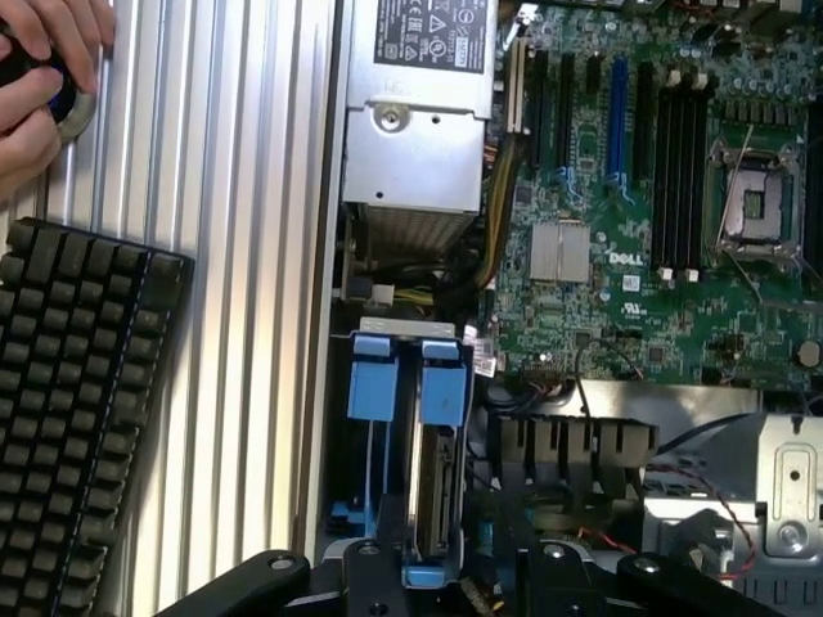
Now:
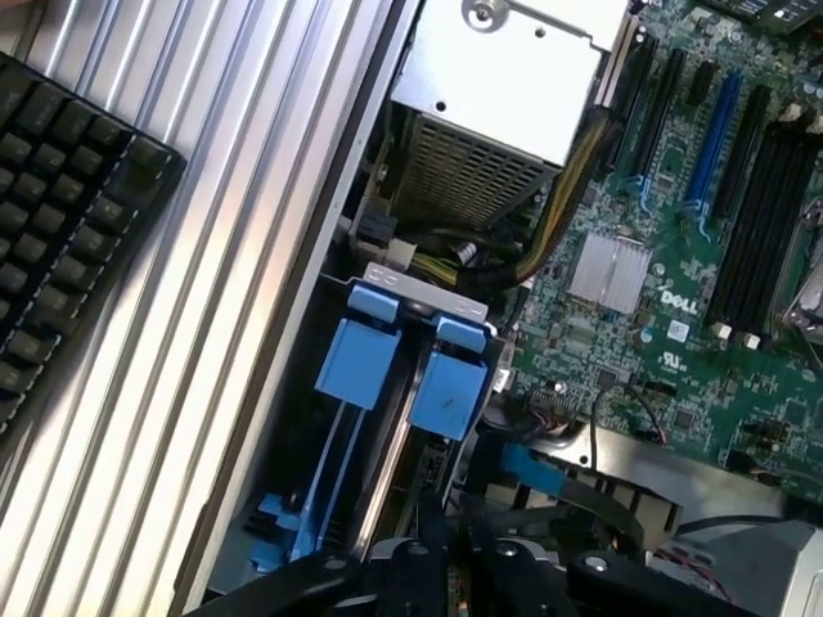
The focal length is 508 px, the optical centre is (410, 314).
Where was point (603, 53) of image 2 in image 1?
[485, 121]
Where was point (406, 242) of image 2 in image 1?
[386, 284]
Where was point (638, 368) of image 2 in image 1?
[606, 322]
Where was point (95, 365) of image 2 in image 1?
[169, 443]
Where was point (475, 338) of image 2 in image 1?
[450, 350]
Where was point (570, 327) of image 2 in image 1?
[540, 305]
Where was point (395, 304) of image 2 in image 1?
[387, 341]
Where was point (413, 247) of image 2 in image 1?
[392, 287]
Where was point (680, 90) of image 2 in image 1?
[578, 84]
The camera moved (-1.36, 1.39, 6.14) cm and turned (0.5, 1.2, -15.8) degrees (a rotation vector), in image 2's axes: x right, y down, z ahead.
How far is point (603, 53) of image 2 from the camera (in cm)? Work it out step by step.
Same point in image 1: (485, 121)
Lens distortion: small
Without the rotation = (485, 121) rotated by (-0.5, -1.2, 15.8) degrees = (523, 153)
Disparity in y = 153 - 53 = 100 px
Pixels from centre = 153 - 314 = -161 px
Depth = (focal length × move down - pixels from centre × move ahead) / disparity = (508 × 1.39 - (-161) × 6.14) / 100 = (706.12 - (-988.54)) / 100 = 1694.66 / 100 = 16.9 cm
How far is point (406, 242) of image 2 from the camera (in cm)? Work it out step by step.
Same point in image 1: (386, 284)
Lens distortion: small
Without the rotation = (386, 284) rotated by (-0.5, -1.2, 15.8) degrees = (384, 282)
Disparity in y = 282 - 242 = 40 px
Pixels from centre = 282 - 314 = -32 px
Depth = (focal length × move down - pixels from centre × move ahead) / disparity = (508 × 1.39 - (-32) × 6.14) / 40 = (706.12 - (-196.48)) / 40 = 902.6 / 40 = 22.6 cm
